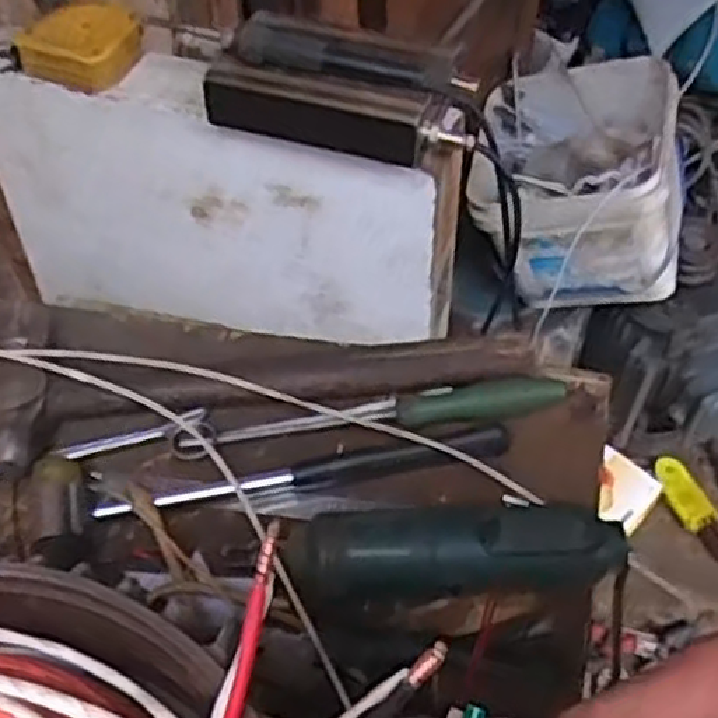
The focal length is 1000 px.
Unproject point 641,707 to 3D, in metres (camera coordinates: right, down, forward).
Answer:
(0.070, 0.087, 0.248)

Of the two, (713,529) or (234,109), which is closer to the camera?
(234,109)

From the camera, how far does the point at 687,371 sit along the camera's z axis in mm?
1298

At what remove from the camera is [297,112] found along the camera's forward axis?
0.621 metres

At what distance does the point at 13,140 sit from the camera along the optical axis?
0.749m

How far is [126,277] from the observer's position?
82.6 cm

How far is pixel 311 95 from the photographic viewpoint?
0.612 m

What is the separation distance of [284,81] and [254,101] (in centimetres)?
2.4

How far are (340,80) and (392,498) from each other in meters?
0.257

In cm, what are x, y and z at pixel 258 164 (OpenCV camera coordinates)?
(-6.8, -13.1, 67.7)

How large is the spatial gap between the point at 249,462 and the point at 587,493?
0.691ft

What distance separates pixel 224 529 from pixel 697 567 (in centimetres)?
99.0

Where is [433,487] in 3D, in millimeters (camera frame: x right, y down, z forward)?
(45, 79, 609)

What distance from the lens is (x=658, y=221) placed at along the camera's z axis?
3.645 ft

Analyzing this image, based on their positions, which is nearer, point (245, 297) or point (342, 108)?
point (342, 108)

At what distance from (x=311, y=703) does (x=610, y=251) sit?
0.772 metres

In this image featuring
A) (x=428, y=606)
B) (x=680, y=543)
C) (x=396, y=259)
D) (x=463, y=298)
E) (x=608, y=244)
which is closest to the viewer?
(x=428, y=606)

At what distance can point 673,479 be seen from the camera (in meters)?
1.450

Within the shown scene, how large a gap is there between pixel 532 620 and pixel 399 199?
0.917ft

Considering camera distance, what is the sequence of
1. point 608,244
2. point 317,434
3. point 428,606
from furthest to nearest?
point 608,244
point 317,434
point 428,606

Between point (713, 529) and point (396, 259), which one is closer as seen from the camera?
point (396, 259)

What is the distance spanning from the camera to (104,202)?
76.4 centimetres

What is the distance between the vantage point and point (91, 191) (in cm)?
75.8
